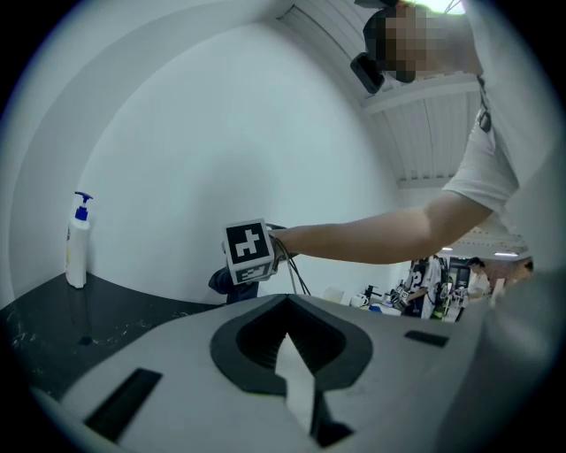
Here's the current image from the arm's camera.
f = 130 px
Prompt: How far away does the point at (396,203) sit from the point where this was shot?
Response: approx. 181.8 cm

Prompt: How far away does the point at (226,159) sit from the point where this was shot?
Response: approx. 37.8 cm

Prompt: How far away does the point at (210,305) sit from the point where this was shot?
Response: approx. 35.3 cm

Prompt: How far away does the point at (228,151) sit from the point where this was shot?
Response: approx. 37.9 cm

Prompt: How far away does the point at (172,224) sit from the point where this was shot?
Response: approx. 30.2 cm

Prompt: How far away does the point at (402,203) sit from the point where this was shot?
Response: approx. 226.9 cm

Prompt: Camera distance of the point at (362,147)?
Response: approx. 97.6 cm

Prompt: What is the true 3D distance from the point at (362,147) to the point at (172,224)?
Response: approx. 138.7 cm

